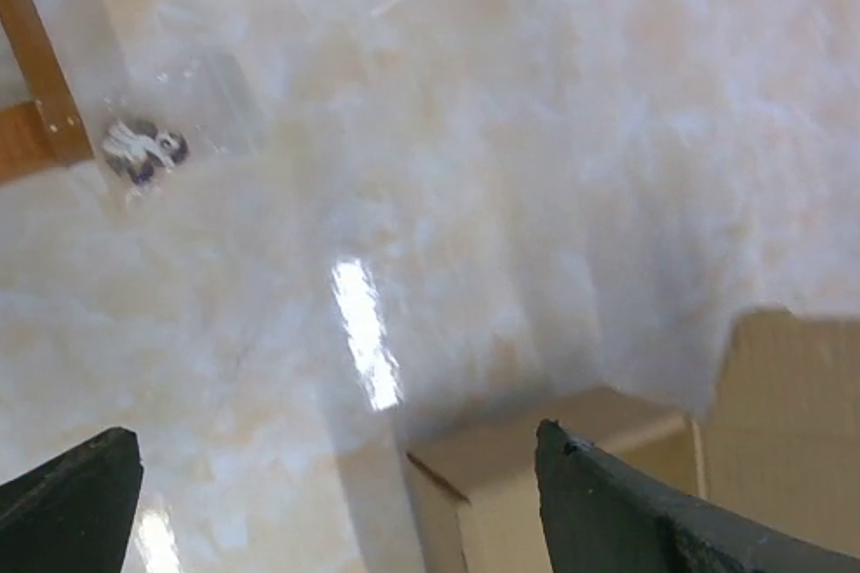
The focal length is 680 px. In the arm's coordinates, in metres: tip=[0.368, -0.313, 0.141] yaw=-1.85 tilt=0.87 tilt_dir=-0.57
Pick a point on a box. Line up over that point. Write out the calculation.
Box: at (763, 458)
Where the gripper would land: (240, 392)
Error right in the picture ≈ 0.164 m
Error up in the picture ≈ -0.021 m
Picture right, in the arm's axes = (cos(yaw), sin(yaw)) = (cos(-1.85), sin(-1.85)) = (-0.276, -0.961)
Picture up, in the arm's axes = (-sin(yaw), cos(yaw)) = (0.961, -0.276)
Move = error right × picture right + error up × picture up = 0.164 × (-0.276, -0.961) + (-0.021) × (0.961, -0.276) = (-0.065, -0.152) m
New position = tip + move = (0.368, -0.313) + (-0.065, -0.152) = (0.303, -0.465) m
Length of the move = √((-0.065)² + (-0.152)²) = 0.165 m
Lined up before the move (within 0.02 m)? 0.165 ≥ 0.02, so no
